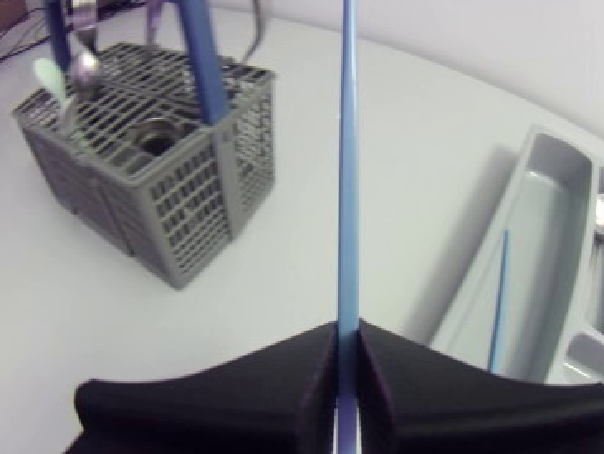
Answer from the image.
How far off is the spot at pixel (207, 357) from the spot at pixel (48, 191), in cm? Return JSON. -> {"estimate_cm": 28.6}
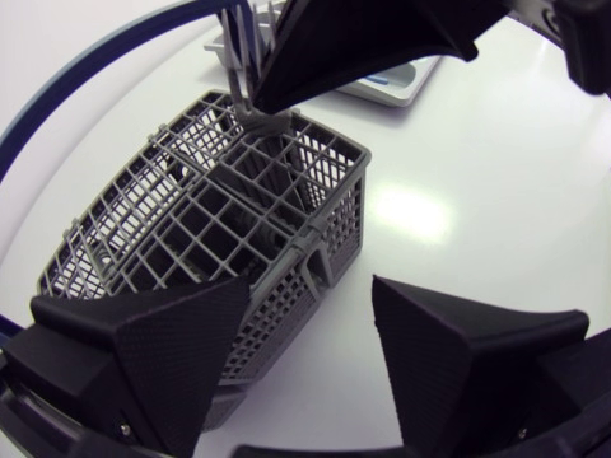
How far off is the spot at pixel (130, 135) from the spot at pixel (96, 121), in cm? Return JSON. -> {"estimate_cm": 18.5}
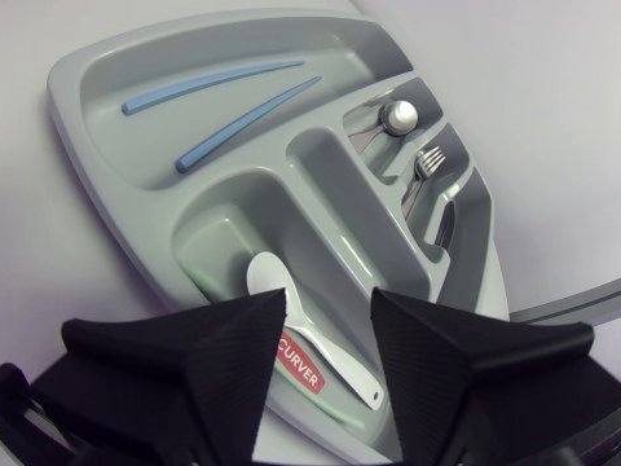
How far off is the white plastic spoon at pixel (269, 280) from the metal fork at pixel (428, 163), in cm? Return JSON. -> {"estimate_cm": 27.1}
